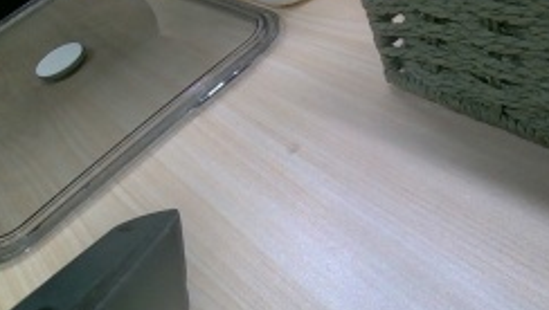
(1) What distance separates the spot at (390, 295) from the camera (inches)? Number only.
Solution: 5.9
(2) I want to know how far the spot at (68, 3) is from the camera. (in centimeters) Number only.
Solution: 46.6
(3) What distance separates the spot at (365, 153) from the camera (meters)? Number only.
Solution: 0.197
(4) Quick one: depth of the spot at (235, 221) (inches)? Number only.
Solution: 8.0
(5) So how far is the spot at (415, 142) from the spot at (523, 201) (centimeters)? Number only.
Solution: 5.1
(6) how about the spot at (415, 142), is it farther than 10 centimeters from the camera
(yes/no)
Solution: Yes
